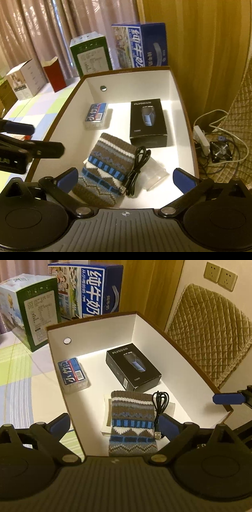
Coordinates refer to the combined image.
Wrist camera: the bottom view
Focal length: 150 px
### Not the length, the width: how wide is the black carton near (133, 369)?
9.0 cm

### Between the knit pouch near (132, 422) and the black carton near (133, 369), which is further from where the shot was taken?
the black carton

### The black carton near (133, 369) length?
13.5 cm

